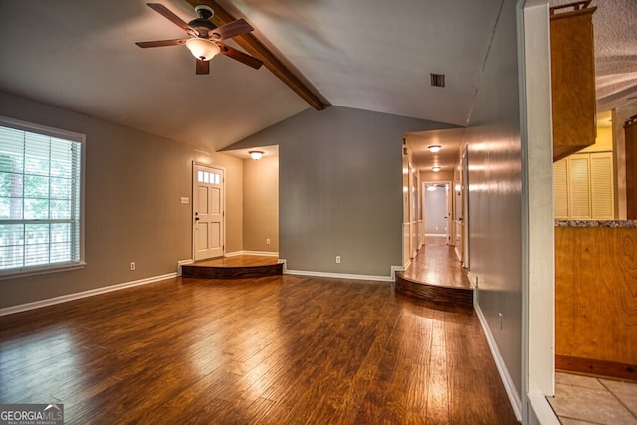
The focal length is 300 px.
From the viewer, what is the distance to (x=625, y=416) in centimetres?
133

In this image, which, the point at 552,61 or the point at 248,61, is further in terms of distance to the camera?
the point at 248,61

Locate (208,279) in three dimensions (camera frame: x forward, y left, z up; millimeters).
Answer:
(5406, 2000, -1213)

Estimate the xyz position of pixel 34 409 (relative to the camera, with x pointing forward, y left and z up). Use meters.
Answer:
(1.73, 1.65, -1.15)

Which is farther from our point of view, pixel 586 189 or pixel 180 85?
pixel 586 189

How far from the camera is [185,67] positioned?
3.75m

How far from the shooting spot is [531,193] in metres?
1.48

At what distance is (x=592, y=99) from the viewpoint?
1.51 m

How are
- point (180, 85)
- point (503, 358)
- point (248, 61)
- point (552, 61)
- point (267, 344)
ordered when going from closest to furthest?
point (552, 61)
point (503, 358)
point (267, 344)
point (248, 61)
point (180, 85)

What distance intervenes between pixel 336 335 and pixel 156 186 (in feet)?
13.7

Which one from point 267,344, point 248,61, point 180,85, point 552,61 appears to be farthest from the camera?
point 180,85

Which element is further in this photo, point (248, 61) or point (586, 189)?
point (586, 189)

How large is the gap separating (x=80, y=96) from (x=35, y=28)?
44.5 inches

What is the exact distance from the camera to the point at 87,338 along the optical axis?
2734 millimetres

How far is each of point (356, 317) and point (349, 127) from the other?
339 centimetres

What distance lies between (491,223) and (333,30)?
232 cm

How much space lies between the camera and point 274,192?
7285 millimetres

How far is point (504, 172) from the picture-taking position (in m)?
1.97

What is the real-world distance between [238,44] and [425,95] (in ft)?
7.91

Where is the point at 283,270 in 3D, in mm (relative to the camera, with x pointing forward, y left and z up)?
(5781, 687, -1123)

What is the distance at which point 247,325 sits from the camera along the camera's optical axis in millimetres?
3059

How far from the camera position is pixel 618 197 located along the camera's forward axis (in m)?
3.70

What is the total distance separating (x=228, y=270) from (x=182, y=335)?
2.66 m
